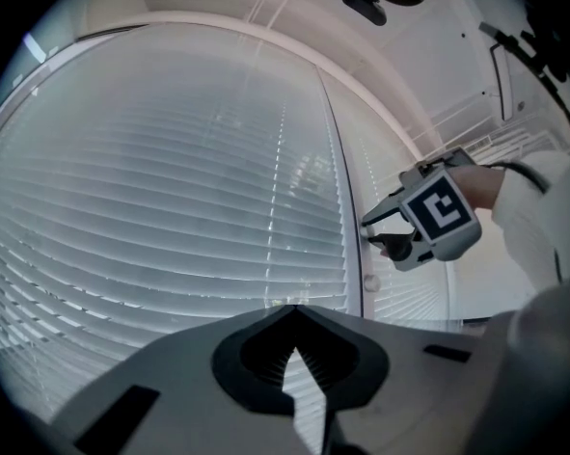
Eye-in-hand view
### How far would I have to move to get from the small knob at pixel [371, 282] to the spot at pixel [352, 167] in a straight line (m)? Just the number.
0.268

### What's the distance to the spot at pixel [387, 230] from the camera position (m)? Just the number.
0.377

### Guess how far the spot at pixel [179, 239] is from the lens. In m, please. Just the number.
0.157

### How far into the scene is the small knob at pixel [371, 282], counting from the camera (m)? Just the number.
0.223

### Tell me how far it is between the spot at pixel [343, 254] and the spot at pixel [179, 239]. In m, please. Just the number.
0.266

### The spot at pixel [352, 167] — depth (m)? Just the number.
0.324

